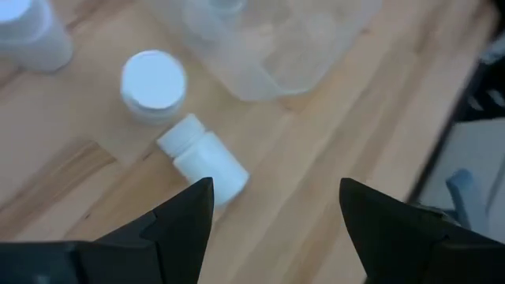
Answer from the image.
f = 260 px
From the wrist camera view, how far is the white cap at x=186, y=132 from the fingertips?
Approx. 104 millimetres
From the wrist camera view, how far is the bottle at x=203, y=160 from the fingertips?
Approx. 98 millimetres
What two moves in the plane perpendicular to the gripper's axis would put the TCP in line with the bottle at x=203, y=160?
49 millimetres left, 22 millimetres down
